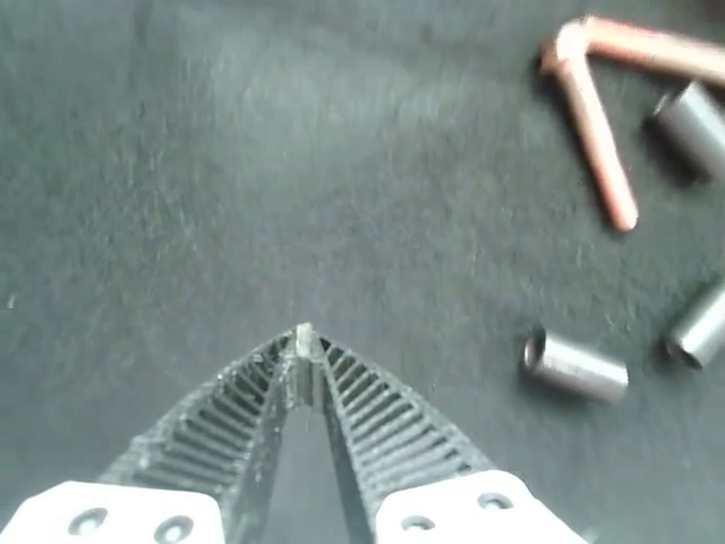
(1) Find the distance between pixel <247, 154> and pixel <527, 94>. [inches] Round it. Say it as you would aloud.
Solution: four inches
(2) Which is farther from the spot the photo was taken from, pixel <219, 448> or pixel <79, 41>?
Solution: pixel <79, 41>
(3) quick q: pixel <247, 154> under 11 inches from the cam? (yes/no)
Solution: yes
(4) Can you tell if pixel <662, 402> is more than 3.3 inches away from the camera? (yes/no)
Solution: yes
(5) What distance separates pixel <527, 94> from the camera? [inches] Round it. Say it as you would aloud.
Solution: eight inches
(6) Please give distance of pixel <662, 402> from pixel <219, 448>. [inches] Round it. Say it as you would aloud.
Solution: seven inches
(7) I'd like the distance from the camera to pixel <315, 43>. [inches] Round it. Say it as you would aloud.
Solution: seven inches
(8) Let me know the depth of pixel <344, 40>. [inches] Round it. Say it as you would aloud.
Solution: seven inches
